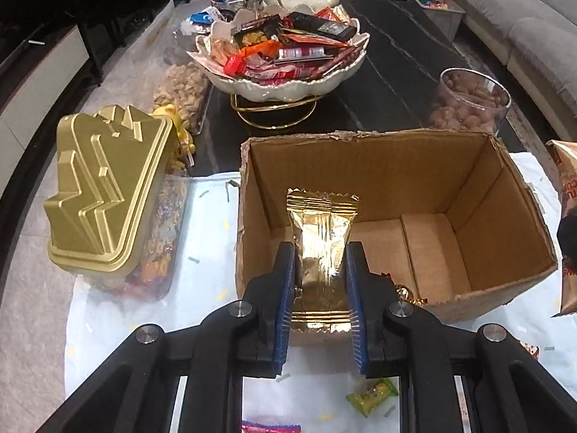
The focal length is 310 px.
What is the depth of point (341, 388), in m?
0.250
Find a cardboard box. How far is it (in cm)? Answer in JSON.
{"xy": [449, 217], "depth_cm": 35.8}
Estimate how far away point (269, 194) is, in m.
0.302
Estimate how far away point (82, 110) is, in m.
1.189
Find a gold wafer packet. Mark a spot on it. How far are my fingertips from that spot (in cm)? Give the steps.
Where the fingertips would meet: at (319, 253), depth ≈ 13.1 cm
Gold wafer packet: at (322, 220), depth ≈ 12.2 cm
Forward = object depth - fingertip depth = 12.2 - 13.1 = -0.9 cm
Right of the fingertips ≈ 0.1 cm
Down from the fingertips ≈ -1.6 cm
Straight-line distance = √(forward² + right² + down²) = √((-0.9)² + 0.1² + (-1.6)²) = 1.8 cm
